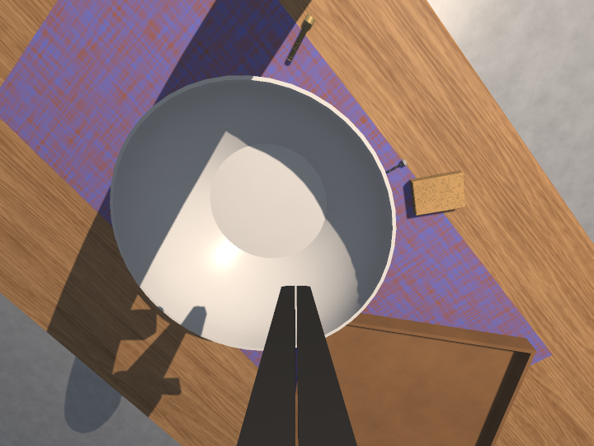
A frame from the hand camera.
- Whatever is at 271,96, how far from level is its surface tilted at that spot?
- 63 degrees
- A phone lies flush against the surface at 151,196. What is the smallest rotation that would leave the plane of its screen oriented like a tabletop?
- 58 degrees
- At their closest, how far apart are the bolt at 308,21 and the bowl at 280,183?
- 6 centimetres
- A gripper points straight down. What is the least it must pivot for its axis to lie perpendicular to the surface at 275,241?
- 0 degrees
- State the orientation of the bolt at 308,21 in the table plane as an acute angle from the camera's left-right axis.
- 60 degrees
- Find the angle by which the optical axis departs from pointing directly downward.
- 21 degrees
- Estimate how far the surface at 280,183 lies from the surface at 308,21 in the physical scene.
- 16 centimetres
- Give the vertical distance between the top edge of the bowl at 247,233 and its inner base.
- 9 centimetres
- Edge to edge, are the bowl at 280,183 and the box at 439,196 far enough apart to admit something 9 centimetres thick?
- No
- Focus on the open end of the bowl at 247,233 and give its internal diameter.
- 25 centimetres
